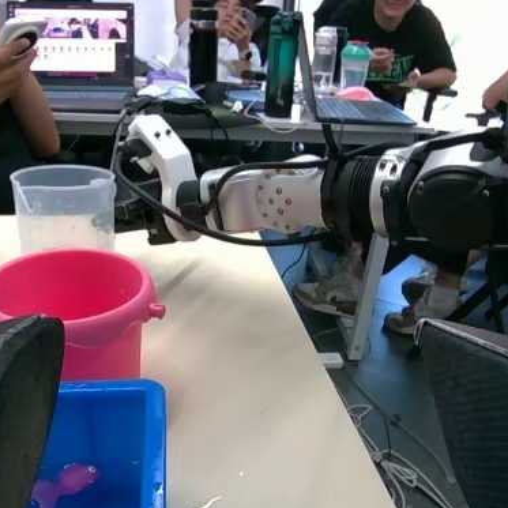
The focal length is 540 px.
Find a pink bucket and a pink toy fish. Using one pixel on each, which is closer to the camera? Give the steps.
Pink bucket: pixel (96, 290), depth ≈ 39.5 cm
Pink toy fish: pixel (78, 475), depth ≈ 28.4 cm
Depths: 28.4 < 39.5
Closer to the camera: pink toy fish
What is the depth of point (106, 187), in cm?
47.6
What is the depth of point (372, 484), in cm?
32.9
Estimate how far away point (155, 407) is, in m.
0.260
